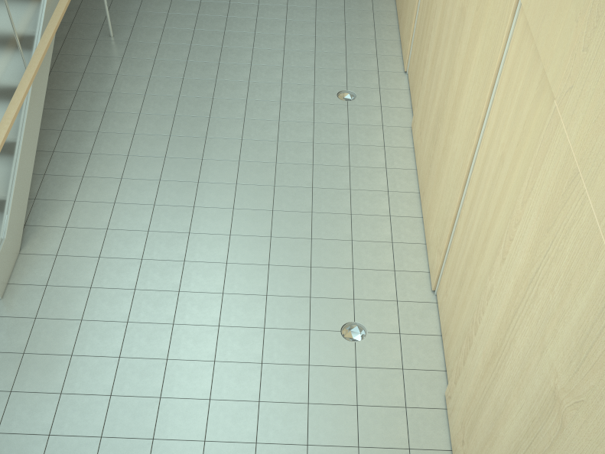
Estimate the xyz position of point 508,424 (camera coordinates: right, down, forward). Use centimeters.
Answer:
(97, 90, 294)

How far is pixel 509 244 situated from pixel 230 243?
256 centimetres

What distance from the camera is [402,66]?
748 cm

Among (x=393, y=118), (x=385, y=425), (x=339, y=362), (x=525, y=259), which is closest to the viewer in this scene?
(x=525, y=259)

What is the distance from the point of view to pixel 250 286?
494 centimetres

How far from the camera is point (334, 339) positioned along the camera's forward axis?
457 cm

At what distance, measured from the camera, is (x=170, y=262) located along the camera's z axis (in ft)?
16.7

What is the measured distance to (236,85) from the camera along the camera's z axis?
706 cm

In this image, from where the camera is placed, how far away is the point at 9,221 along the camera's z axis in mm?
4989

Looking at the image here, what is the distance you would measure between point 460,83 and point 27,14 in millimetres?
3339

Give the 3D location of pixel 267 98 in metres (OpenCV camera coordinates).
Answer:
(-0.34, -1.17, 6.91)

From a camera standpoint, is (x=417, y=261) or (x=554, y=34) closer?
(x=554, y=34)

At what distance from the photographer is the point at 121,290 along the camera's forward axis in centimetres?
486

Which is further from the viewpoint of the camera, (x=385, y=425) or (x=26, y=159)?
(x=26, y=159)

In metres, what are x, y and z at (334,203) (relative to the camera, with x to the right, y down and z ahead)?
(0.27, -0.18, 5.73)

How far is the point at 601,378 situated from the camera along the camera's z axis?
6.95 feet

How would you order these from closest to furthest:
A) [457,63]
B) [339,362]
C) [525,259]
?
[525,259], [339,362], [457,63]

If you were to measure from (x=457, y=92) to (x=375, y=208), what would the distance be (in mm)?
1221

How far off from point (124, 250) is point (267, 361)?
1551 millimetres

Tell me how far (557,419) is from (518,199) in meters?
1.18

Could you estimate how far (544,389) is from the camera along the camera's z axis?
258 centimetres

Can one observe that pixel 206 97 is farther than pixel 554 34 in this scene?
Yes

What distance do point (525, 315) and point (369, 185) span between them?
3.13m
